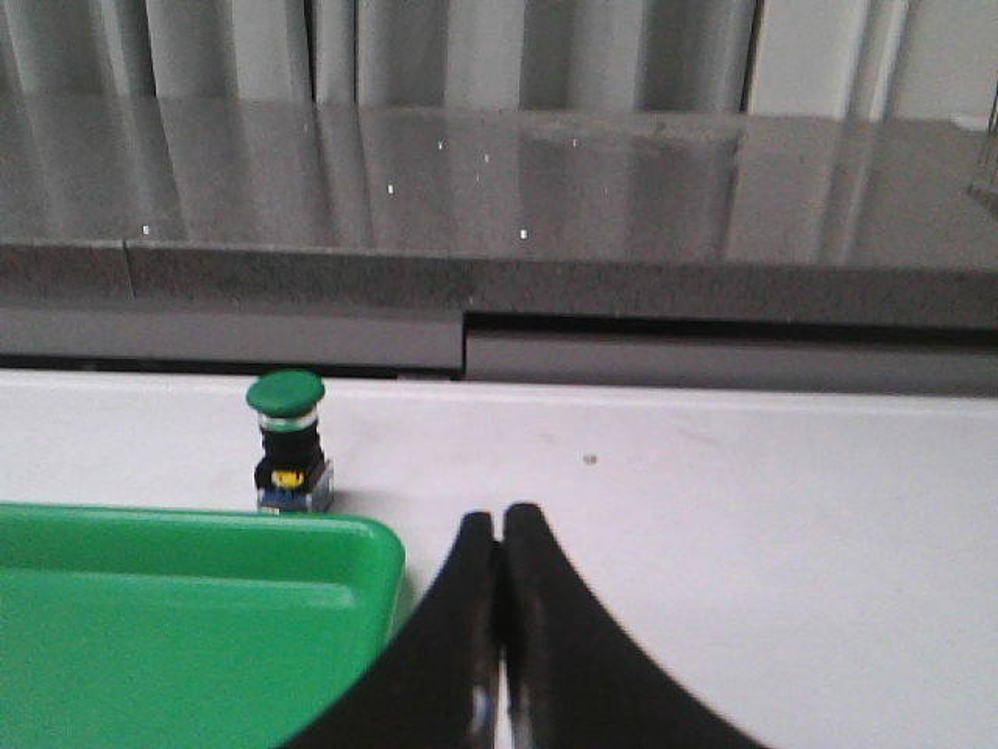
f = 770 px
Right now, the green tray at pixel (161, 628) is 11.3 inches from the gripper tips.
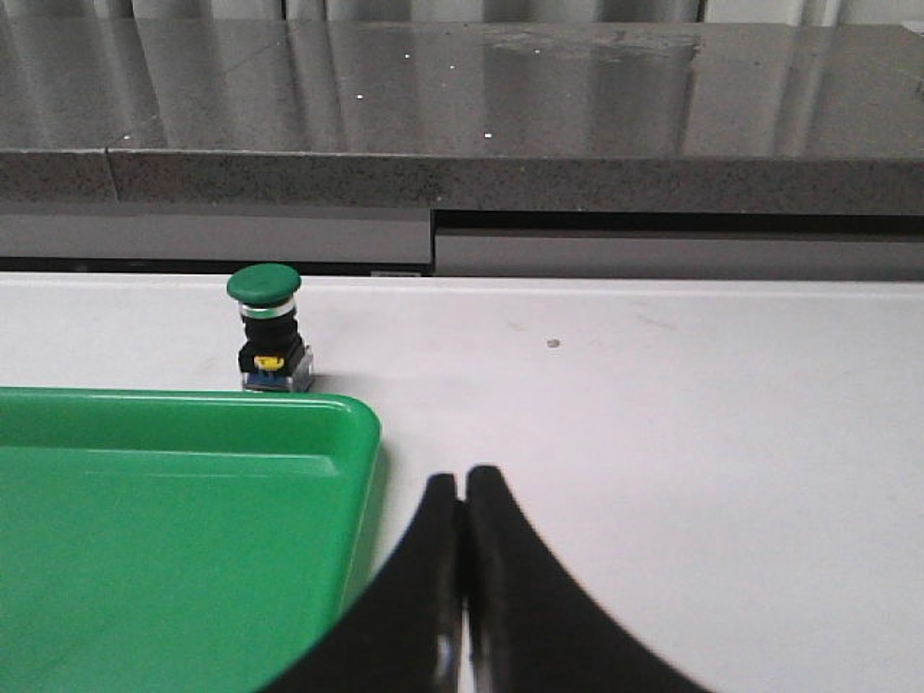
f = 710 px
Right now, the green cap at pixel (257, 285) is 11.1 inches from the gripper tips.
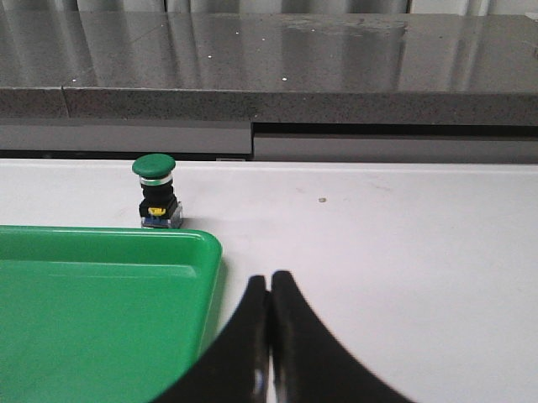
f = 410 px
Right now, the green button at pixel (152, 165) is 11.1 inches from the gripper tips.
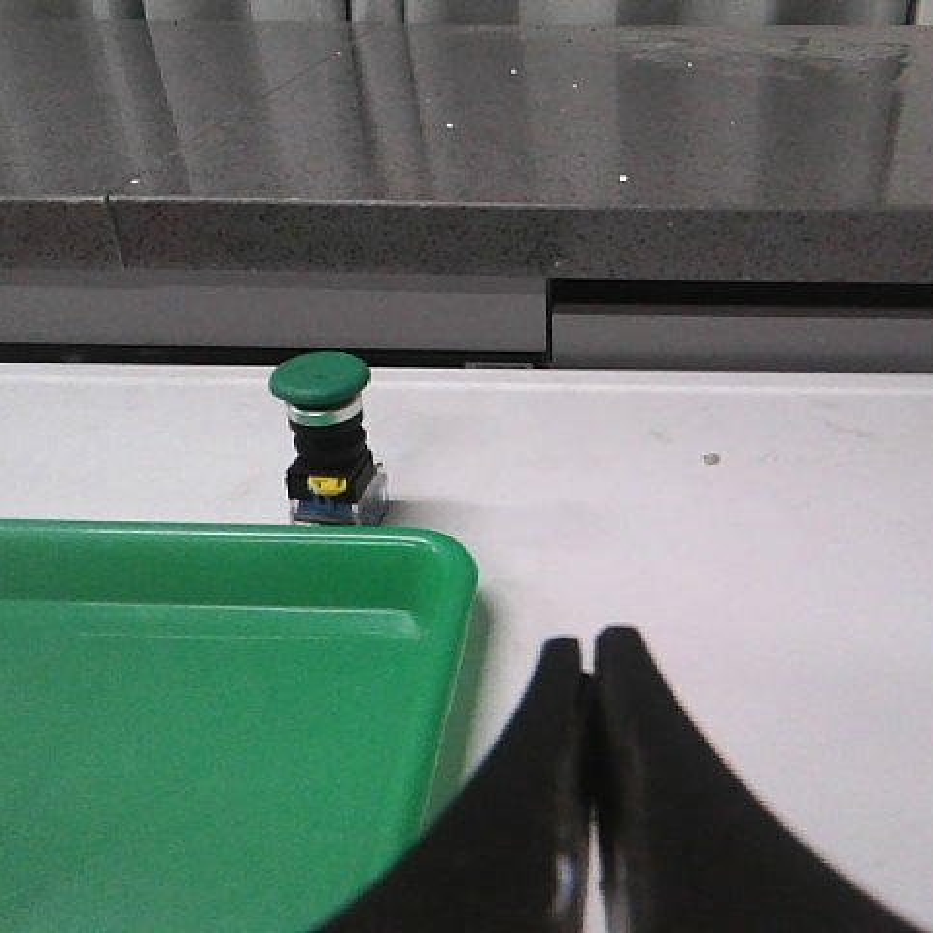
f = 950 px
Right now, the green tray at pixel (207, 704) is 10.1 inches from the gripper tips.
